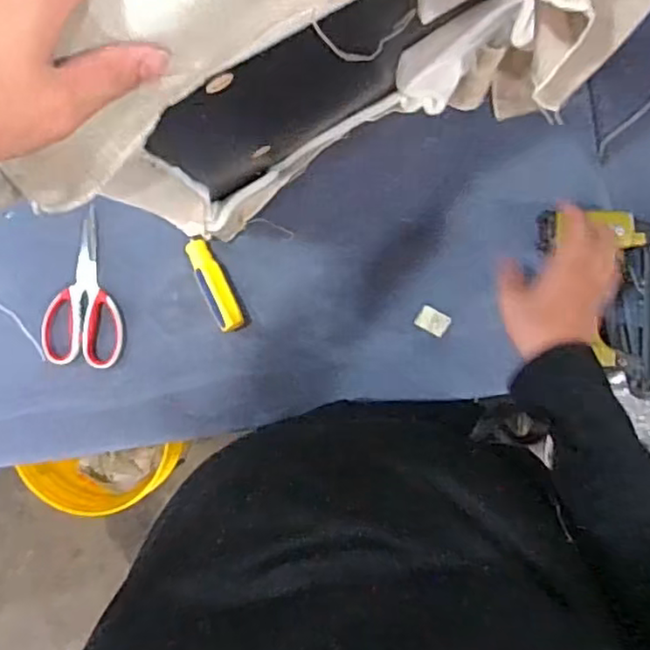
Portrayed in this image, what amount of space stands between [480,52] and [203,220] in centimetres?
34.0

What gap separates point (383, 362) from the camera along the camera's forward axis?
75.2cm

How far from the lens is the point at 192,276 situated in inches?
29.69

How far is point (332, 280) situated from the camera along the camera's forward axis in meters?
0.756

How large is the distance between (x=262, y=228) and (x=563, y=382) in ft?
1.249

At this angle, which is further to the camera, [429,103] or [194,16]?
[429,103]

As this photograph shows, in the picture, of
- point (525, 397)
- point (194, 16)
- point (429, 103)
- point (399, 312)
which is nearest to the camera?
point (194, 16)

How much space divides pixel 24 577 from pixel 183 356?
1.246 m

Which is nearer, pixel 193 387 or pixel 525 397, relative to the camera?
pixel 525 397

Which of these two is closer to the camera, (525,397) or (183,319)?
(525,397)

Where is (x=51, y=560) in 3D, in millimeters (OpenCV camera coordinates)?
(-698, 602, 1638)

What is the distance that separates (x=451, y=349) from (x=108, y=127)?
0.501 meters

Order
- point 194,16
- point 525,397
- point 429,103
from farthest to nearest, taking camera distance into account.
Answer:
point 429,103
point 525,397
point 194,16

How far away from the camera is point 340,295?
75.7cm

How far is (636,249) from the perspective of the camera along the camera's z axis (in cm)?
69.4

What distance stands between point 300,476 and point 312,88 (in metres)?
0.418

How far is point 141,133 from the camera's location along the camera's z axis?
0.334 metres

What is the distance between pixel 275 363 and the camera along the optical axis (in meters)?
0.764

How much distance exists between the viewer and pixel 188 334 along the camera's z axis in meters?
0.769

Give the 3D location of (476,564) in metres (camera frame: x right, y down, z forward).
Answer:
(0.091, 0.144, 0.389)

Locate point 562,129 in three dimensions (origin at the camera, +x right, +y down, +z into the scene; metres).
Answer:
(0.266, -0.219, 0.726)

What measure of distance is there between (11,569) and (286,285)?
1362 mm

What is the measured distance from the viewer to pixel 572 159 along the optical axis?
0.725 meters
